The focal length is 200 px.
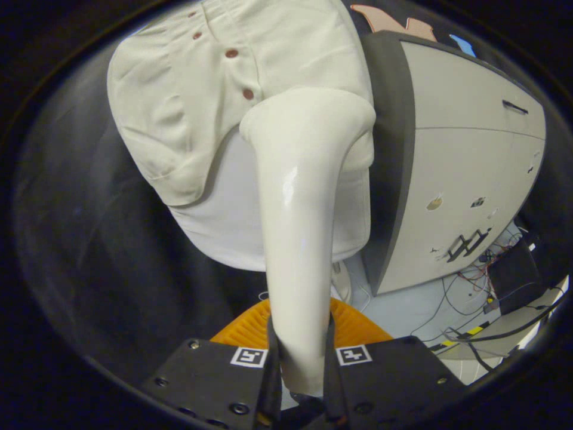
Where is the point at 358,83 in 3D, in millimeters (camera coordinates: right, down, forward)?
(62, -141, 132)

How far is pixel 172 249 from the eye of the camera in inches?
18.04

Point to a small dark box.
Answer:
(515, 275)

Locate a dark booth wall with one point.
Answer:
[98,238]

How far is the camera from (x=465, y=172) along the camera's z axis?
0.591 feet

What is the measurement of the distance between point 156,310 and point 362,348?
1.675ft

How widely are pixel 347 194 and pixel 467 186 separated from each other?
0.685ft

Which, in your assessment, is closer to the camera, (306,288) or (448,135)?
(306,288)

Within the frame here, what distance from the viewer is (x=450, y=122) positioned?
5.07 inches

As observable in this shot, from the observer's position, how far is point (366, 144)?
170mm

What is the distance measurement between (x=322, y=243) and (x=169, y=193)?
0.797 feet

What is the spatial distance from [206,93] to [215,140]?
0.205 feet

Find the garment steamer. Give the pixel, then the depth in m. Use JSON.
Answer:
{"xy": [304, 197], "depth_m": 0.090}

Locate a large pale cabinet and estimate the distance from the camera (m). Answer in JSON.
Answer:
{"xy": [467, 168], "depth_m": 0.174}

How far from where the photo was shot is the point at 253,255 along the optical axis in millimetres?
304

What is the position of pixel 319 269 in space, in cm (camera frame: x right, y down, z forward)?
(1.5, 2.9, 8.8)

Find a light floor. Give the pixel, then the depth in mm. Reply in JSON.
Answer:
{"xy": [425, 310], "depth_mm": 617}

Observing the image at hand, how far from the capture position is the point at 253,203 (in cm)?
23.9

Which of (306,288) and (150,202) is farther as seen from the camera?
(150,202)

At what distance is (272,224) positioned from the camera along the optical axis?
93 millimetres

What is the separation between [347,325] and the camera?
3.49 inches

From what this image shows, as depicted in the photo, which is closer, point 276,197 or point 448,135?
point 276,197

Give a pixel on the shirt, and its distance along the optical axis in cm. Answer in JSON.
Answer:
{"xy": [187, 108], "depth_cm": 16.2}
